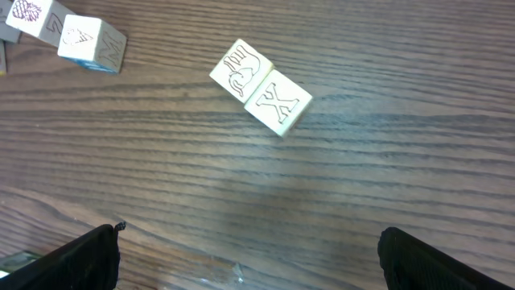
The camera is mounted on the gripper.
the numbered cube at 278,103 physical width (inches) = 1.2
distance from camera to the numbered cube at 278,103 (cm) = 15.5
